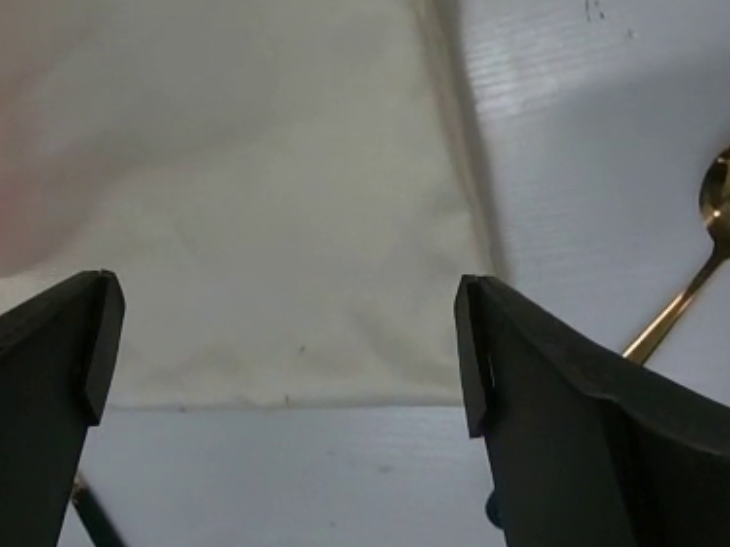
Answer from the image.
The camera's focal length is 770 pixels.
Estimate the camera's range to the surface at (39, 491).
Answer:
11.6cm.
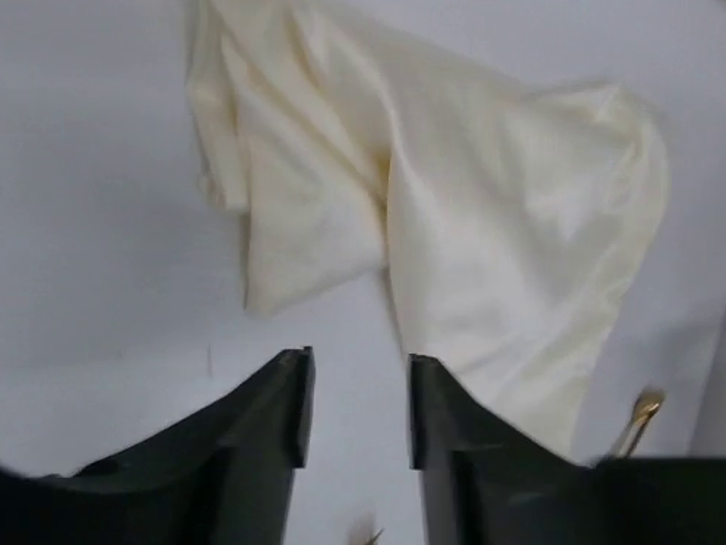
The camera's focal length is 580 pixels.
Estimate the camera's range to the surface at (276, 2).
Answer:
27.7cm.
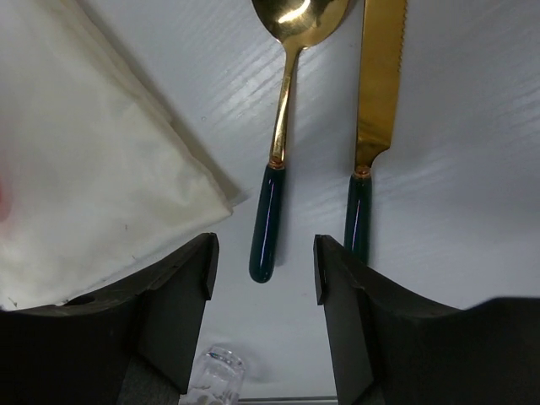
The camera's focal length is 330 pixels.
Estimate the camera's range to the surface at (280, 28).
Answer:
13.4cm.
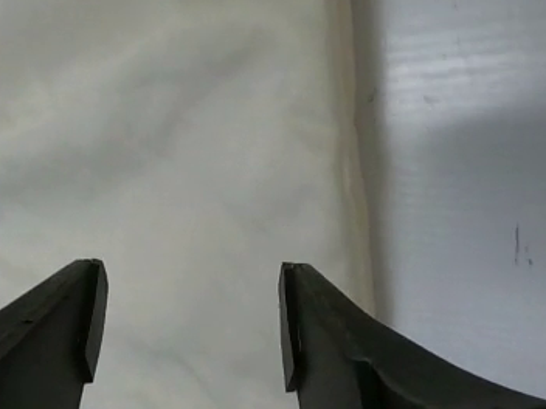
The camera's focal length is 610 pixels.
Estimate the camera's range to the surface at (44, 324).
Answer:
10.4cm.
